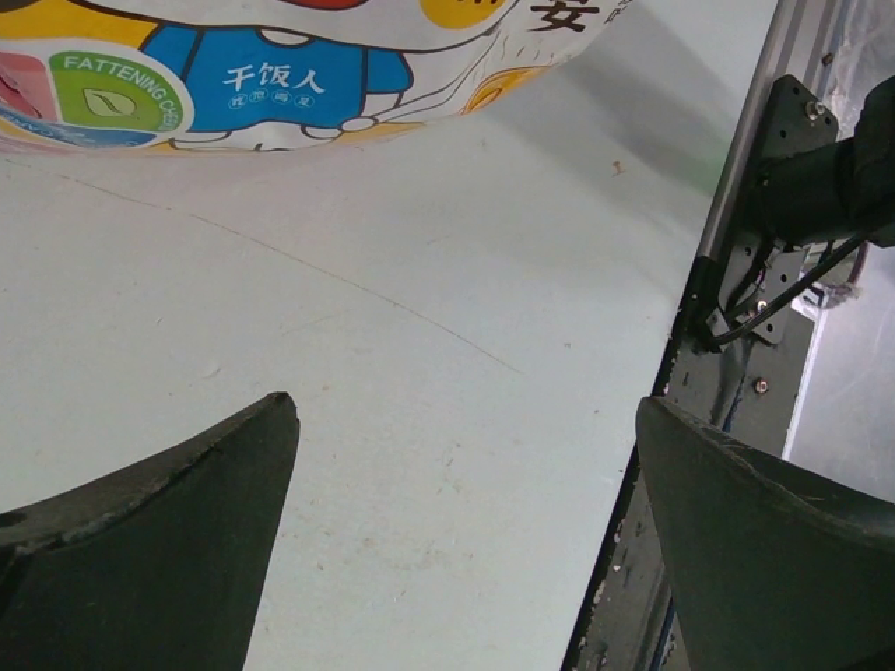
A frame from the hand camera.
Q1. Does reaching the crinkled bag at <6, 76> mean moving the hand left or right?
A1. left

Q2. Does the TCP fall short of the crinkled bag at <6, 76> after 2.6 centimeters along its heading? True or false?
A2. true

